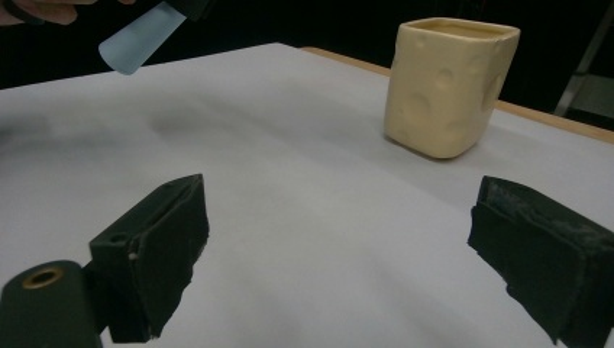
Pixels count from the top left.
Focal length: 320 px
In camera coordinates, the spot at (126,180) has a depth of 27cm.
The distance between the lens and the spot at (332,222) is 23cm.
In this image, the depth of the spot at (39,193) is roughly 25cm.
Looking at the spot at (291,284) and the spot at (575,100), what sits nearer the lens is the spot at (291,284).
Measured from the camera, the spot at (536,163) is 30cm away.
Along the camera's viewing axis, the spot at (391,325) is 17cm out.
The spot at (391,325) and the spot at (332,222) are 8cm apart.
